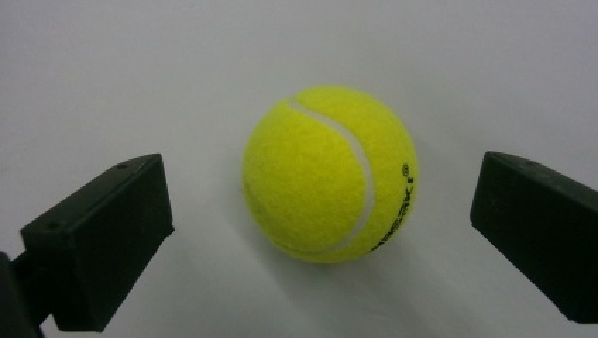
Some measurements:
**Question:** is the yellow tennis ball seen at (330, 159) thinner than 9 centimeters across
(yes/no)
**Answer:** yes

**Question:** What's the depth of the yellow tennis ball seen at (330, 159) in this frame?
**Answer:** 92 millimeters

